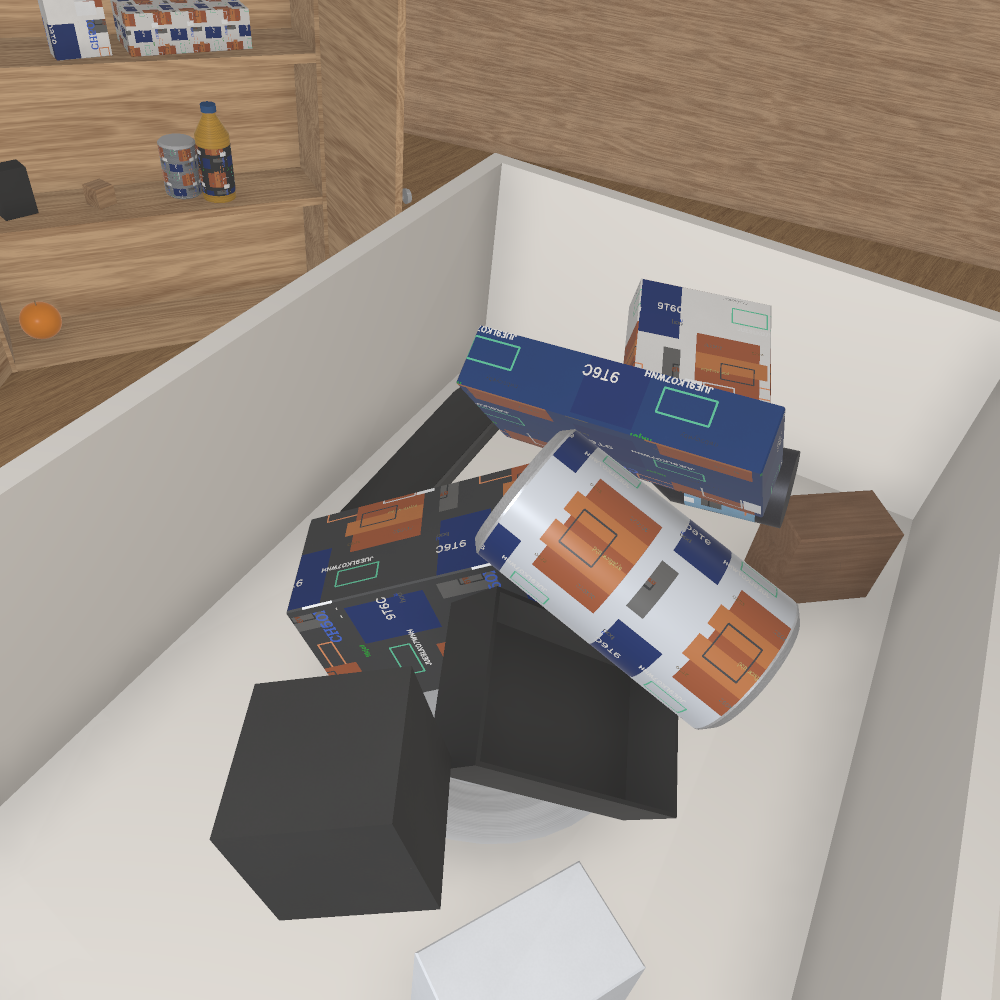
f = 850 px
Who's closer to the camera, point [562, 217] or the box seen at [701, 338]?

The box seen at [701, 338].

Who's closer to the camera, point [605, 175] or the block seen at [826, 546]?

The block seen at [826, 546].

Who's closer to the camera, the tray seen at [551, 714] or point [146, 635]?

The tray seen at [551, 714].

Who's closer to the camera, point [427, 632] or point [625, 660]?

Point [625, 660].

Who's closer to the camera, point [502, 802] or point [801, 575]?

Point [502, 802].

